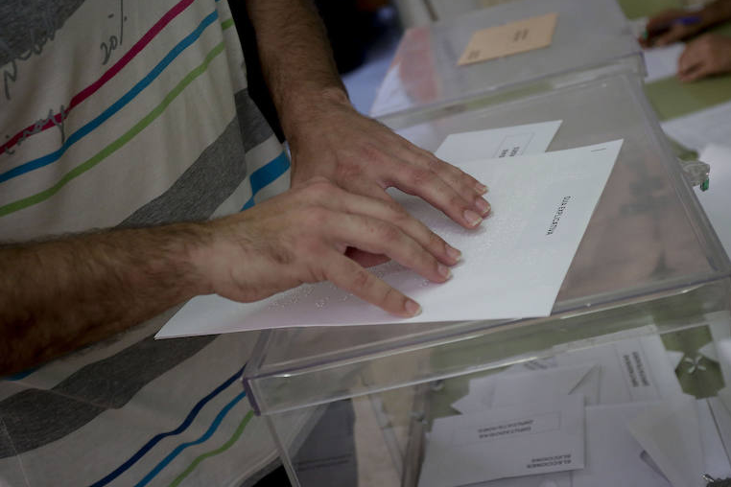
Nearer to camera: the white envelope at (x=479, y=278), or the transparent ballot box at (x=518, y=72)?
Answer:
The white envelope
How far apart, point to point, are the white envelope at (x=479, y=278) and the transparent ballot box at (x=518, y=72)?
Answer:
Roughly 0.511 meters
